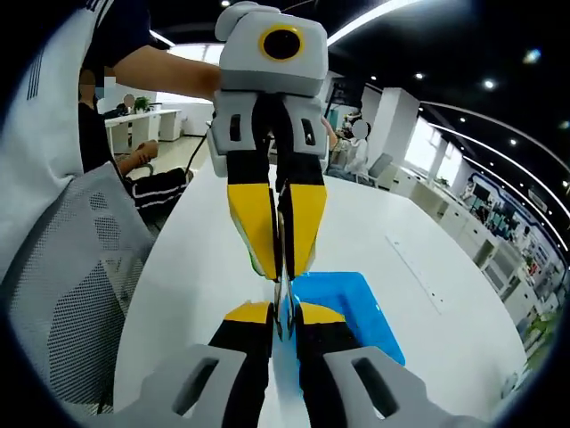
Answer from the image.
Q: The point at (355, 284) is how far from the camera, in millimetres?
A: about 270 mm
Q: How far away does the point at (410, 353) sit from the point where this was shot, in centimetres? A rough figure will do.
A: about 20 cm
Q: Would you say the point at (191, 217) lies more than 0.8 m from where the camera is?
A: no
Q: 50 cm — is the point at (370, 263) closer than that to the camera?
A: yes
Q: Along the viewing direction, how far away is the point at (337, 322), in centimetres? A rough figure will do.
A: about 8 cm
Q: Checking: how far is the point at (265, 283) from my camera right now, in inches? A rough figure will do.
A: about 11 in
